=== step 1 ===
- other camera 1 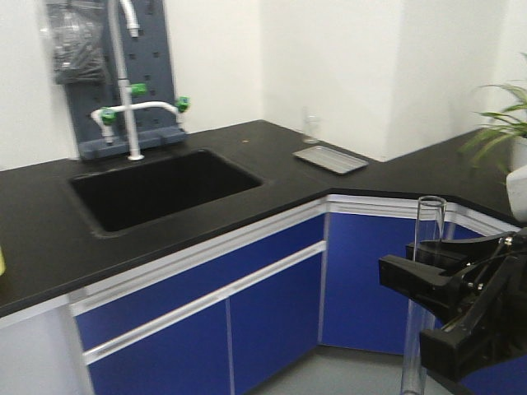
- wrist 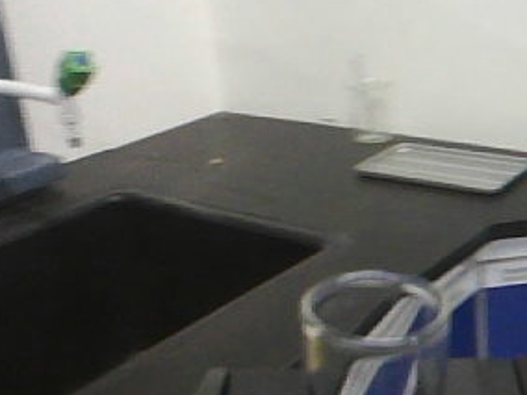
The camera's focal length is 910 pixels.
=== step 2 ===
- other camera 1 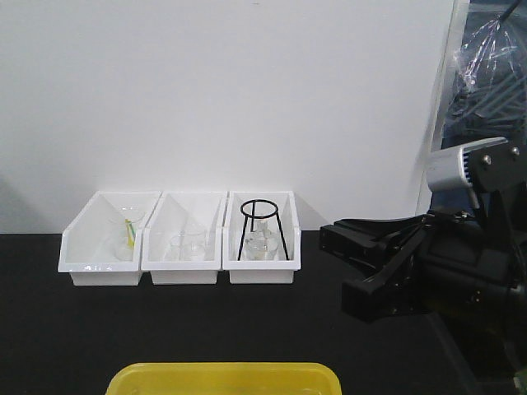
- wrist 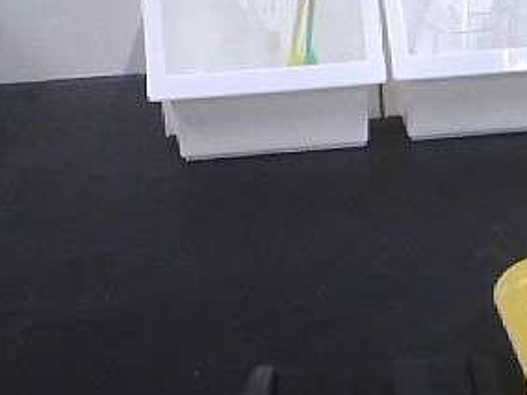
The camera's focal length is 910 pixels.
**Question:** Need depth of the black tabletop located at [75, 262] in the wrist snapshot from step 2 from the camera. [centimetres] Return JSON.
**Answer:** {"result_cm": 52}

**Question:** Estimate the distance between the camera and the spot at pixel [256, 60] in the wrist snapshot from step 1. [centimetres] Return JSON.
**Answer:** {"result_cm": 168}

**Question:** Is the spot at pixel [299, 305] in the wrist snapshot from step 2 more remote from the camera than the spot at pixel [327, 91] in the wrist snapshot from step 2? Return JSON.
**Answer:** {"result": false}

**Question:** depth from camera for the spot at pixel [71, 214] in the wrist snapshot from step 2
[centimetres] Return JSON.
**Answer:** {"result_cm": 58}

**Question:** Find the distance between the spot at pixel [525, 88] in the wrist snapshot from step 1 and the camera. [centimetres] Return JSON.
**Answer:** {"result_cm": 133}

